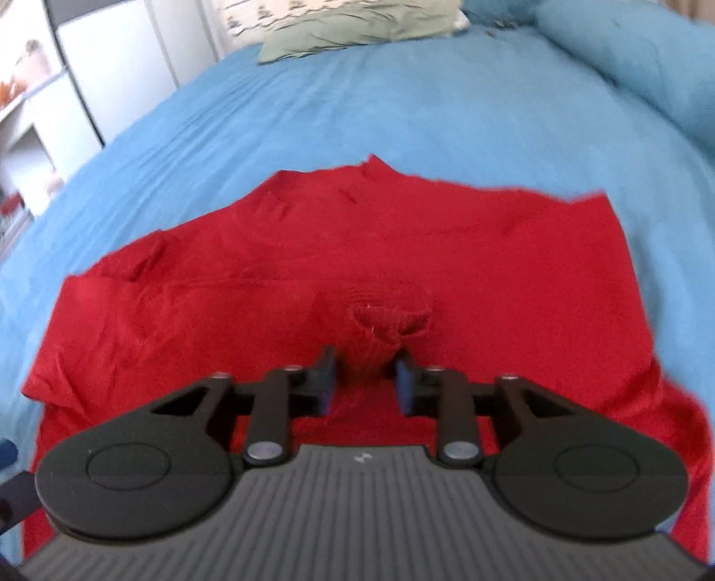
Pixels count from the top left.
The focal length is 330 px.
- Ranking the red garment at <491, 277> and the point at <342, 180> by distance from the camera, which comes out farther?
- The point at <342, 180>.
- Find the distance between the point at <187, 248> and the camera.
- 0.243 m.
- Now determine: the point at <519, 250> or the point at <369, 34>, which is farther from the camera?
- The point at <369, 34>.
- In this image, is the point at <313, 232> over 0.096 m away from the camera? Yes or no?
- Yes.
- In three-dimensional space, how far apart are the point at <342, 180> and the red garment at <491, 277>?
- 0.153 m.
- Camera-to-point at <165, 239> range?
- 0.256 m.
